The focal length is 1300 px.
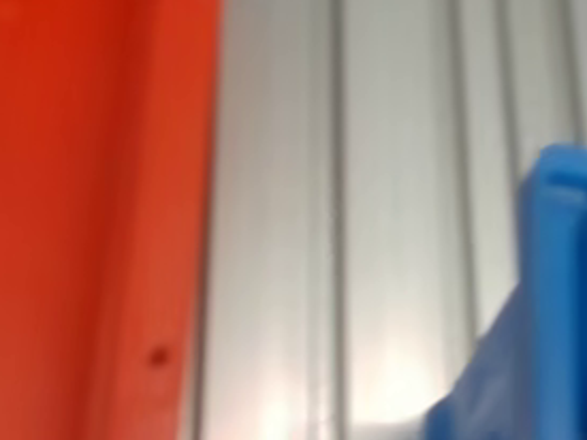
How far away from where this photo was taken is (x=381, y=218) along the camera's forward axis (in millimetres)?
395

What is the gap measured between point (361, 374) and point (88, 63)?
12.8 cm

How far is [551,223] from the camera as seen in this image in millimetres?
260

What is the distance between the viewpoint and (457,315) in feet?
1.257

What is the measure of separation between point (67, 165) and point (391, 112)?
102 mm

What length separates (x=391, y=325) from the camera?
0.379m

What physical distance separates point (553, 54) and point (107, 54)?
0.483 feet

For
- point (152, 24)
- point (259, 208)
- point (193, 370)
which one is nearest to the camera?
point (152, 24)

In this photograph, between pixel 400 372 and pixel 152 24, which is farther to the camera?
pixel 400 372

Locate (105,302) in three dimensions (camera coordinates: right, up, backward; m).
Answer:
(-0.052, -0.023, -0.369)

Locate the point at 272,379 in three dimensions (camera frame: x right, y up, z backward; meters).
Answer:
(-0.006, -0.045, -0.367)

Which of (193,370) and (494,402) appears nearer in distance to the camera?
(494,402)

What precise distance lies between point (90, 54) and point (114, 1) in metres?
0.022

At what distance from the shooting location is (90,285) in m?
0.371

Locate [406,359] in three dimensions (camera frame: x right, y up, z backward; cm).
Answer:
(3.3, -4.1, -37.4)

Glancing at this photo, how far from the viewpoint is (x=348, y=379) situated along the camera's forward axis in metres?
0.369

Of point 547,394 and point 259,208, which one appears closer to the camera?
point 547,394

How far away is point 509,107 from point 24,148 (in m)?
0.153

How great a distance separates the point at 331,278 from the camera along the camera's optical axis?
0.384 m

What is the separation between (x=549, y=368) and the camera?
0.247 m

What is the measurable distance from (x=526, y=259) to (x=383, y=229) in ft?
0.436

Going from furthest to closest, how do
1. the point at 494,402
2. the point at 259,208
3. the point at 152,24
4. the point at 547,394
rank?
the point at 259,208 > the point at 152,24 > the point at 494,402 > the point at 547,394

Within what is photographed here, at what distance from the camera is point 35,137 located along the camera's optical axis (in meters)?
0.391
